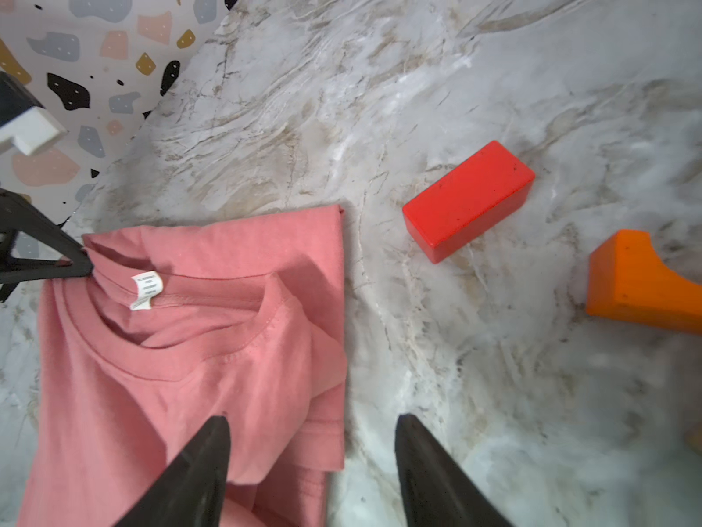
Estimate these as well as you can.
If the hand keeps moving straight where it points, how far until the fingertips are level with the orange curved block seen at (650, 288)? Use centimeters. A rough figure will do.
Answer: 4
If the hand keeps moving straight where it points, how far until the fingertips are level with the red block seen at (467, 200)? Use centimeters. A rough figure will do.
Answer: 9
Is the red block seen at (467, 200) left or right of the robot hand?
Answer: right
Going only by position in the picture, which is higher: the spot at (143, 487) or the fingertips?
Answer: the fingertips
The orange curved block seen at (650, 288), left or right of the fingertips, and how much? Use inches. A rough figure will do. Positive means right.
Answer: 5
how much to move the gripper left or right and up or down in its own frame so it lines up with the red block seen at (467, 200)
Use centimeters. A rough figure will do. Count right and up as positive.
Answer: 8, 5
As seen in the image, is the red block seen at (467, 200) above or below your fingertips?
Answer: above
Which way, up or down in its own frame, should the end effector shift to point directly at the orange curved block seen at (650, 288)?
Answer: up
